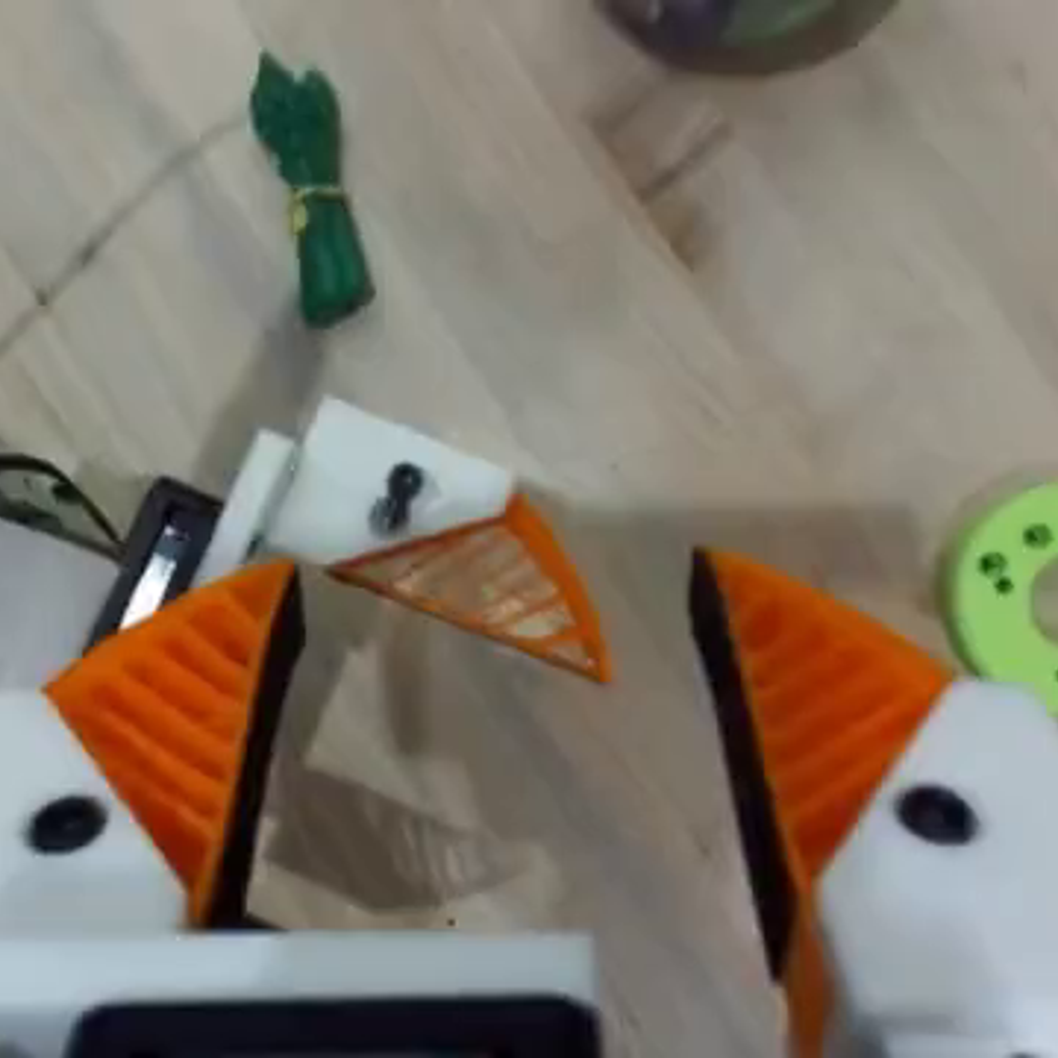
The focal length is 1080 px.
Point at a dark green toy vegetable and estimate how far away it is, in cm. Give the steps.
Position in the image: (292, 101)
Edge pixels: (286, 68), (337, 321)
Size in the image = √((337 − 286)² + (321 − 68)²) = 258 px
True size ≈ 10.0 cm
Distance from the camera = focal length × true size ÷ size in the image = 1080 × 10.0 ÷ 258 = 41.9 cm
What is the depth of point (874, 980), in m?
0.089
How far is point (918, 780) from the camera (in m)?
0.110
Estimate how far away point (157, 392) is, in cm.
45.4
